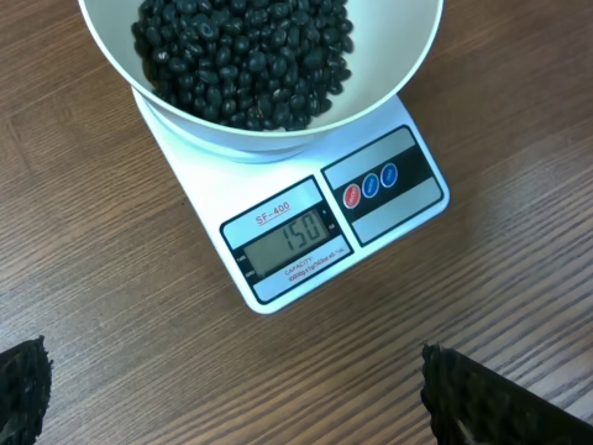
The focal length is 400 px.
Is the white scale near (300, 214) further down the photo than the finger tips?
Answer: no
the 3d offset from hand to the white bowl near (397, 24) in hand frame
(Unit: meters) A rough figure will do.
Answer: right 0.08 m / up 0.07 m / forward 0.17 m
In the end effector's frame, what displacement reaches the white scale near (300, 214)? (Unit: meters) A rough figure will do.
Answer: right 0.03 m / down 0.03 m / forward 0.15 m
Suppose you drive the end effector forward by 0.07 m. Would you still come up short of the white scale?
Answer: yes
